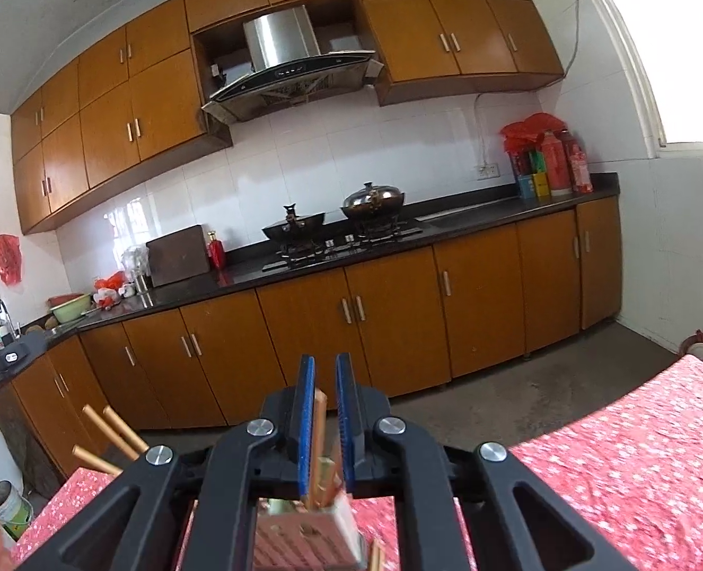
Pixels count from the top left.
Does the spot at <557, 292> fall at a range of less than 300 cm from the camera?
yes
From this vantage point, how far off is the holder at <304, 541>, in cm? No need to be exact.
approx. 23 cm
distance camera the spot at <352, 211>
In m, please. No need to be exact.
approx. 1.51 m
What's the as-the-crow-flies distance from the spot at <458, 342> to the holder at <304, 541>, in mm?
approx. 1325 mm
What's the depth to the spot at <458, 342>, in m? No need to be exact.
approx. 1.44 m
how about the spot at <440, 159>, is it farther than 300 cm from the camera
no
